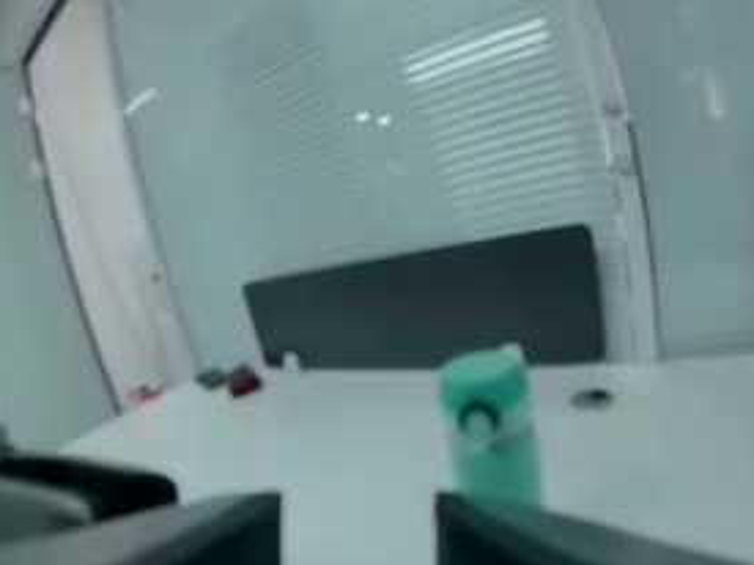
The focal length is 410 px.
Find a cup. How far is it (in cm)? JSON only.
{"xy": [489, 421], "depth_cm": 22.4}
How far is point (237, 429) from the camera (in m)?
0.791
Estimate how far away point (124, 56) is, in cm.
114.3
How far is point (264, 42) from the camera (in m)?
0.846
